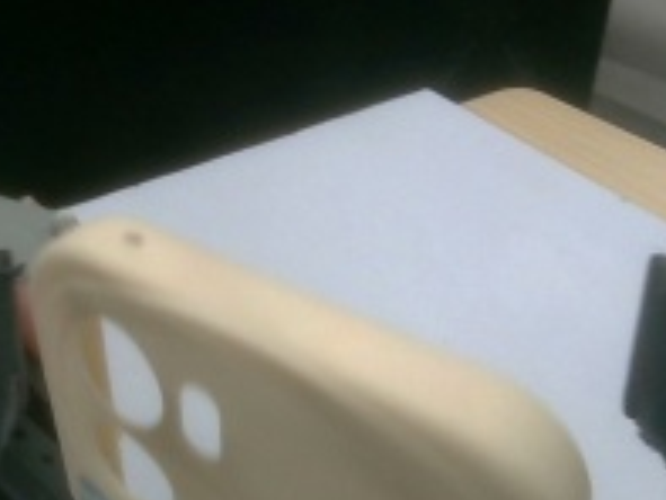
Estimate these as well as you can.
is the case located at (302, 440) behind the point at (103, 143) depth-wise no
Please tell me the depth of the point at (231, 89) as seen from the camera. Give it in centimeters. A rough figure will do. 106 centimeters or so.
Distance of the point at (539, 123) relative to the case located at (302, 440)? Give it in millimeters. Best guess: 542 millimeters.
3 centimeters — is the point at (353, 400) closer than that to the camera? no
